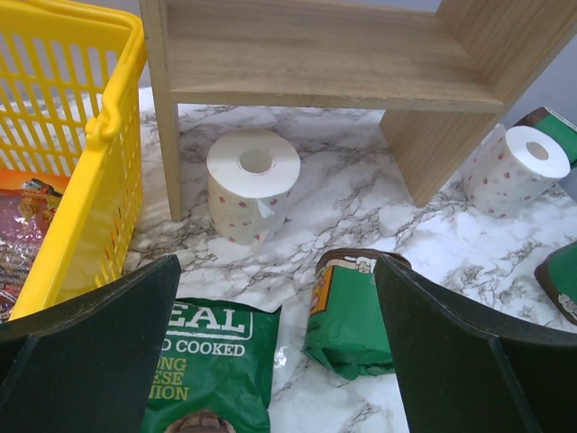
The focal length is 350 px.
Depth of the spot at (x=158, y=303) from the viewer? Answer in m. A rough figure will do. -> Approximately 0.13m.
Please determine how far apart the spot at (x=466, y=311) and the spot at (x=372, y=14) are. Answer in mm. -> Roughly 482mm in a straight line.
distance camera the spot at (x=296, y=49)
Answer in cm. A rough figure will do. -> About 38cm from the camera.
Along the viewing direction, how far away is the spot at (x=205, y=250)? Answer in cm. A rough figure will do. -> About 47cm from the camera.
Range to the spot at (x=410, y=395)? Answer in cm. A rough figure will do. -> I'd say 11cm.
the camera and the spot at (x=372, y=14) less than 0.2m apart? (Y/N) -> N
